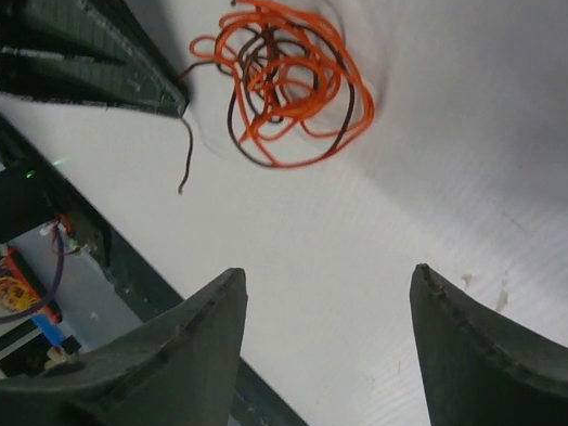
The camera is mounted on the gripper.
Q1. distance from camera to the surface at [54, 23], in centimetres? Return JSON.
A1. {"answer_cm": 21.1}

Q2. Could you work out the distance between the surface at [533, 201] and the surface at [558, 75], in centimetres? Return JSON.
A2. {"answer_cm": 4.2}

Q3. Which sits further from the lens, the surface at [533, 201] or the surface at [304, 257]? Return JSON.
A3. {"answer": "surface at [304, 257]"}

Q4. Next: depth of the surface at [421, 210] minus depth of the surface at [558, 75]. In centimetres, please. Return JSON.
A4. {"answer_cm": 5.7}

Q5. Give the depth of the surface at [538, 207] relative to the camera. In centimetres, please. Return JSON.
A5. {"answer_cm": 14.6}

Q6. Depth of the surface at [194, 352] from the viewer, in centimetres? Return JSON.
A6. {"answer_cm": 9.3}

